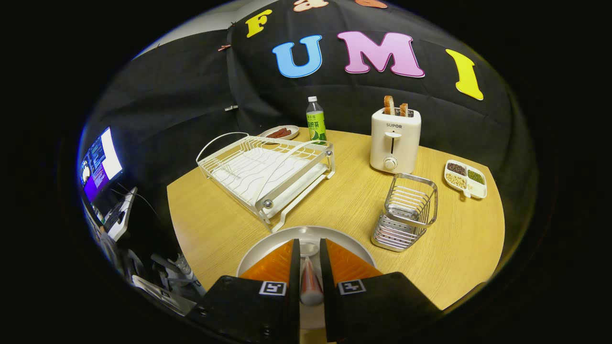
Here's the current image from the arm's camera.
Q: Measure the surface at <365, 222> to the wooden tabletop at pixel <215, 224>, straight line. (Unit: inches) Number only.
A: 12.5
Q: How much further from the camera does the surface at <258, 172> appear to be than the wooden tabletop at pixel <215, 224>? (Unit: inches) Number only.
A: 6.2
Q: Give me the depth of the surface at <365, 222>. (Unit: inches) Number only.
A: 10.2
